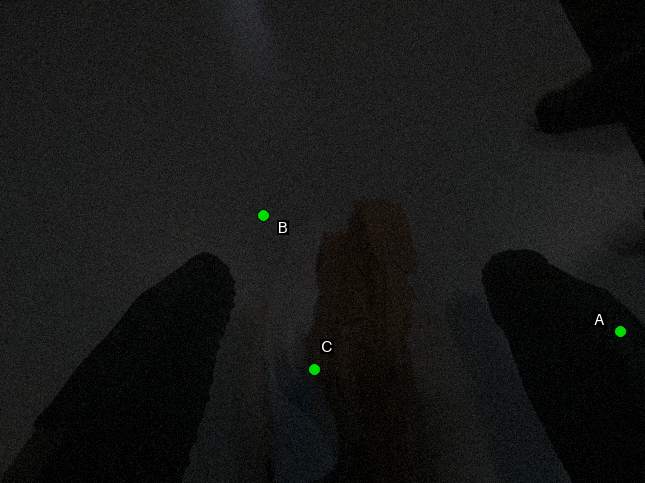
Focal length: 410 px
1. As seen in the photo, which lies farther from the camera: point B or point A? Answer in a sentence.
For point B versus point A, the deeper object is point B.
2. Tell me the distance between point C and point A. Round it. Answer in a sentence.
In the real scene, point C and point A are separated by 7 cm, point to point.
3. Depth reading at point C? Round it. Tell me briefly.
Point C is at a depth of 10 cm.
